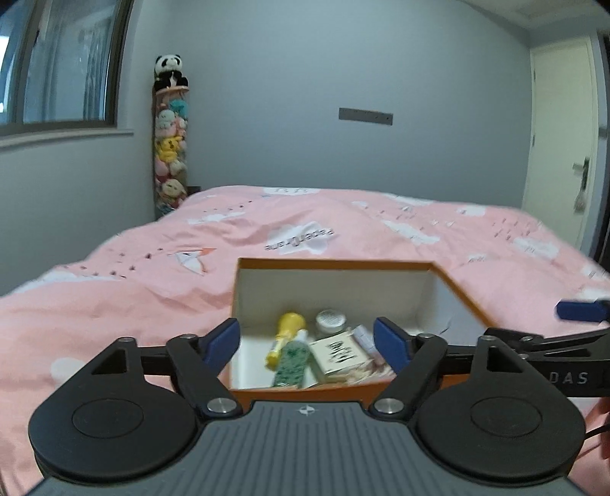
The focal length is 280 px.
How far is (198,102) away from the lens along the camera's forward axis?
6.125 feet

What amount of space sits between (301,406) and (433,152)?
238.0cm

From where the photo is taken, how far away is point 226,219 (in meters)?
0.730

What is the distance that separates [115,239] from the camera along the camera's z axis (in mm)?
614

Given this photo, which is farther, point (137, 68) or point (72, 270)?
point (137, 68)

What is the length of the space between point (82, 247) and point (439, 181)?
2.551 meters

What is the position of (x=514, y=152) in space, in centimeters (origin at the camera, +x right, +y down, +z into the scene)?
(191.9, -94.9, 198.7)

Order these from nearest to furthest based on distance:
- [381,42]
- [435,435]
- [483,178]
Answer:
[435,435] < [381,42] < [483,178]

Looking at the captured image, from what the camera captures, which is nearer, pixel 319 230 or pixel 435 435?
pixel 435 435

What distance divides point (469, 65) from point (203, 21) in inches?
88.07

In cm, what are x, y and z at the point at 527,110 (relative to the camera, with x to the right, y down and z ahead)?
(209.8, -137.4, 182.5)

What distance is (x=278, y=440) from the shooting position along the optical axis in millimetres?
50

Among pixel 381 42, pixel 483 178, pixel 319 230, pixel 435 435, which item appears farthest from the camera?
pixel 483 178

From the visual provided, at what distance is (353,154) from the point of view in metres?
2.051

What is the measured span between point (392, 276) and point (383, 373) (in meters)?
0.144

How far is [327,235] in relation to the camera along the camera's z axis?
0.682 metres

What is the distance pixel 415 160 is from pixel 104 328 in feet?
7.451

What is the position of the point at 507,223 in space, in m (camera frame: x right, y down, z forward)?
(0.832, -0.131, 0.965)

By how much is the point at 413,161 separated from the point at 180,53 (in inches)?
81.86

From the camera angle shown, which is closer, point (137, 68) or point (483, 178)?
point (137, 68)

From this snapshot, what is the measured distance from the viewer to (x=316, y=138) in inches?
79.13

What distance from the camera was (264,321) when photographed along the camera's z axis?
16.04 inches

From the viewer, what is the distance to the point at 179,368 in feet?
0.245
